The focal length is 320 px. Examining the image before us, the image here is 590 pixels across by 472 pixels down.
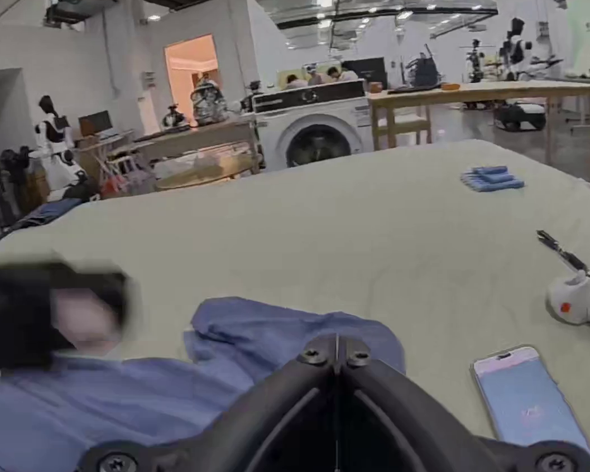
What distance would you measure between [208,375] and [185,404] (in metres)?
0.04

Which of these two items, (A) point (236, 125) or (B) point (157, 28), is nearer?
(A) point (236, 125)

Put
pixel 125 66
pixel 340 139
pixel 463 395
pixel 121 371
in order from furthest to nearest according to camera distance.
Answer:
1. pixel 125 66
2. pixel 340 139
3. pixel 121 371
4. pixel 463 395

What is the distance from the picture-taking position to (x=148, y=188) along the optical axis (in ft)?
13.51

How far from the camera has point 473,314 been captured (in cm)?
33.9

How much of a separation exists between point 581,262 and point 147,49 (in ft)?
24.97

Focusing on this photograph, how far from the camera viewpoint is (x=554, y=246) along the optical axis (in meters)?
0.38

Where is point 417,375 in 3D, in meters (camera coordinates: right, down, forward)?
(0.120, 0.147, 0.292)

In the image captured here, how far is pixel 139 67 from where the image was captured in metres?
5.49

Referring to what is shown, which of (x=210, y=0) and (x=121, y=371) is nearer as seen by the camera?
(x=121, y=371)

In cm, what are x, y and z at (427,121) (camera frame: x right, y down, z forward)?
(115.2, -99.2, 248.9)

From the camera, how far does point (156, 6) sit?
529.9 cm

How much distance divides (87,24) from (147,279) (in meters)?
7.38

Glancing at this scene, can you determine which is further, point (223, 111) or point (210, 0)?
point (210, 0)

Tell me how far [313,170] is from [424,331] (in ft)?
2.60

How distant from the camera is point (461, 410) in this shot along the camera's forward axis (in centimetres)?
24.0

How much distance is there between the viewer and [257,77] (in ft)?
19.67

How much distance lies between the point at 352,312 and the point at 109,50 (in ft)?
23.70

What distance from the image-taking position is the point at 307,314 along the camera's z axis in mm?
404

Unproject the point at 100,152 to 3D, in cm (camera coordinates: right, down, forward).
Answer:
(-320.5, -125.0, 446.6)

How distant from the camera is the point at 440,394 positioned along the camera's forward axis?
0.26 meters

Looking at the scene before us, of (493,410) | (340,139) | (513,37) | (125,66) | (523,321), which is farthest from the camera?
(125,66)

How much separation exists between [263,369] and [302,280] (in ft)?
0.58
